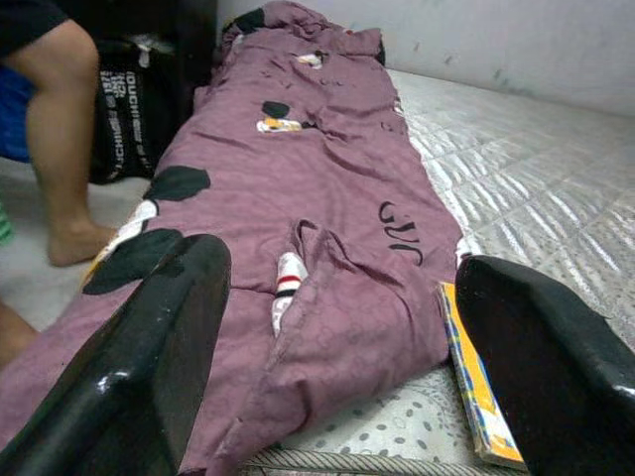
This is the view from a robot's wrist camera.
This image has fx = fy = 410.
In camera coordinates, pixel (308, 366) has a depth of 25.9 centimeters.
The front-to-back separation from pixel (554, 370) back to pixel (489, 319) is 2.2 centimeters.
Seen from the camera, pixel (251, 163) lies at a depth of 59.6 centimeters.
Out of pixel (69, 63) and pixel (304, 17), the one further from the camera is pixel (304, 17).
